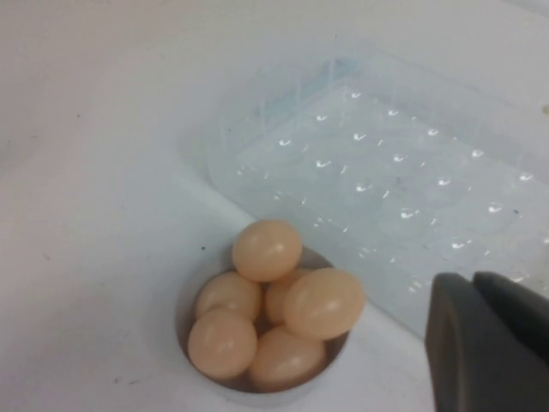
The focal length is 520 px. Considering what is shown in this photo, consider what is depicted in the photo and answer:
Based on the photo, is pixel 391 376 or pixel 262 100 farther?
pixel 262 100

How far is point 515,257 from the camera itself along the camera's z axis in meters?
0.408

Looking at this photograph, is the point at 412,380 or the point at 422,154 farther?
the point at 422,154

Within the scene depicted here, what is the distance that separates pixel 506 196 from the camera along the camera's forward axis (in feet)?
1.479

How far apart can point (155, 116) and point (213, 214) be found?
0.568ft

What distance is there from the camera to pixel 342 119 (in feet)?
1.761

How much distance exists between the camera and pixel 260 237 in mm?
348

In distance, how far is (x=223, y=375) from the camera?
0.310 meters

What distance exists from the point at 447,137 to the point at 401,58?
0.116 m

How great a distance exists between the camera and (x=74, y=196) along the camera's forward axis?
49.8cm

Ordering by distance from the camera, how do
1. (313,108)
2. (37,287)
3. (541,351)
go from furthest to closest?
1. (313,108)
2. (37,287)
3. (541,351)

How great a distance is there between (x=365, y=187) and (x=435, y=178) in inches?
2.50

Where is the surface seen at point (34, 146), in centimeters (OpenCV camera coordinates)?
(-24.8, -7.0, 55.7)

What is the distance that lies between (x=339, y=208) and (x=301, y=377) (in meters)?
0.178

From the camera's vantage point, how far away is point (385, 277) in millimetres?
399

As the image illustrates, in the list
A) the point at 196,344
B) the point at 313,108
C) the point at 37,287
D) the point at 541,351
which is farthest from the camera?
the point at 313,108

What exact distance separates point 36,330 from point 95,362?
6.0 centimetres

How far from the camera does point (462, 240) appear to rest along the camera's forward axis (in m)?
0.422

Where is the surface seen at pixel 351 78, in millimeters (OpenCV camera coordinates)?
(94, -150, 584)

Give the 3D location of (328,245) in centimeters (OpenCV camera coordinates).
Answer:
(5.0, 2.8, 42.3)

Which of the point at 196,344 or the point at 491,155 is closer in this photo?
the point at 196,344

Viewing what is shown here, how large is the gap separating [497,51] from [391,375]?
0.426 metres

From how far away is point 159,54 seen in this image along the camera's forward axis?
2.200 ft
